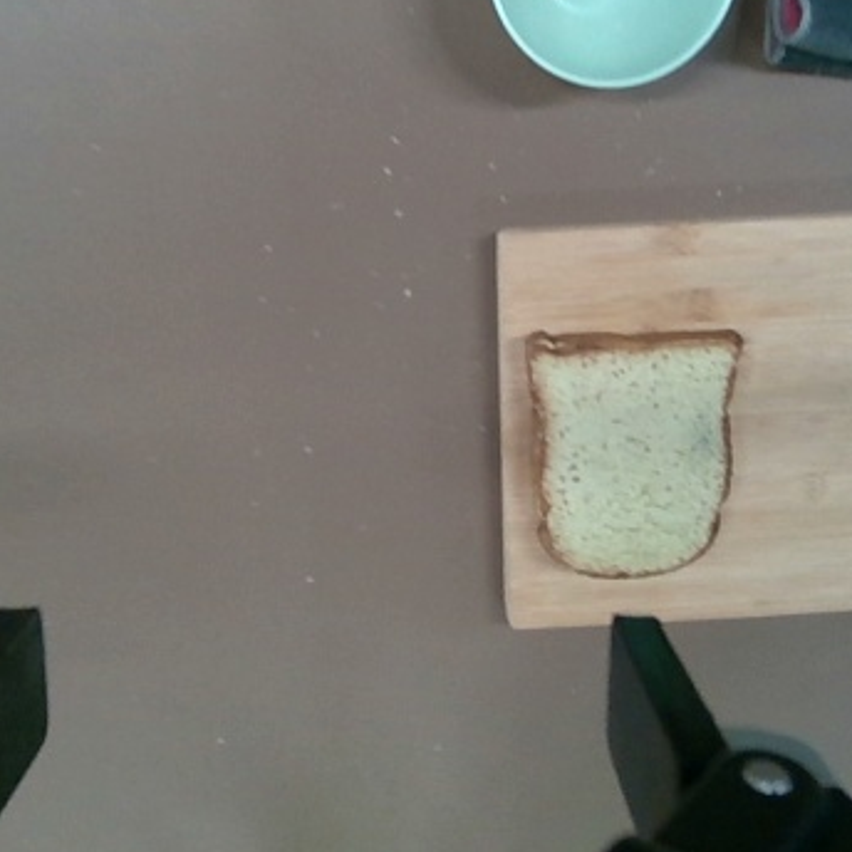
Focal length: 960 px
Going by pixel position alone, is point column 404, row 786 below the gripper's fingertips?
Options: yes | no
yes
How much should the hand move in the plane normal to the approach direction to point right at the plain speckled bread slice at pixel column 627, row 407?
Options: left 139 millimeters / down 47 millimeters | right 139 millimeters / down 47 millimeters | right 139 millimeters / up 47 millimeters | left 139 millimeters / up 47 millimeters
right 139 millimeters / down 47 millimeters
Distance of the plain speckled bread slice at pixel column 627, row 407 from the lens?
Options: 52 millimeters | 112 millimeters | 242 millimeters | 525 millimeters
525 millimeters
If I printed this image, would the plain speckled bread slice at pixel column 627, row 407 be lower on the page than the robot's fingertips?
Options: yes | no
no
